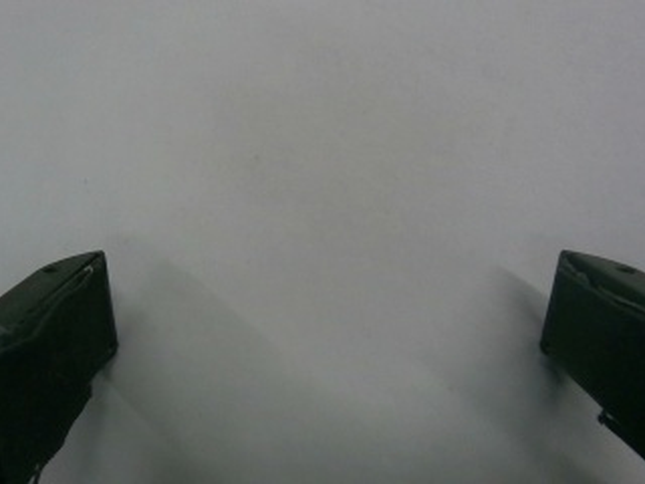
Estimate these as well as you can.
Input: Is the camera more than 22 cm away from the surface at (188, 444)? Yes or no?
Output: no
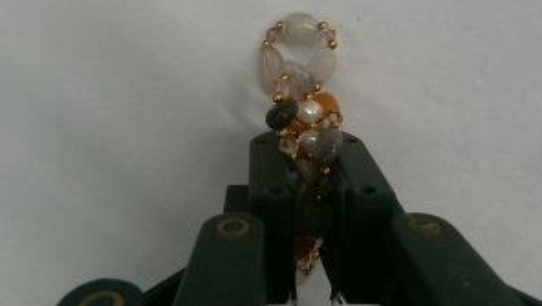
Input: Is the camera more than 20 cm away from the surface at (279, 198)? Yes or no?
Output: no
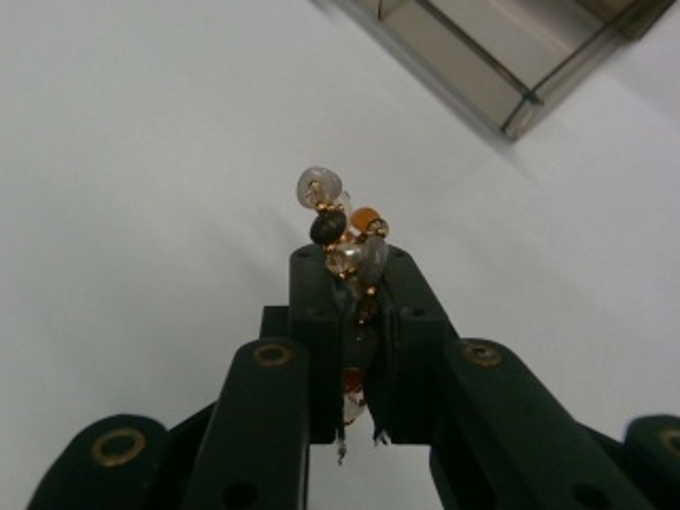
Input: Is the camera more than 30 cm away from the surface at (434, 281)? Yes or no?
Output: no
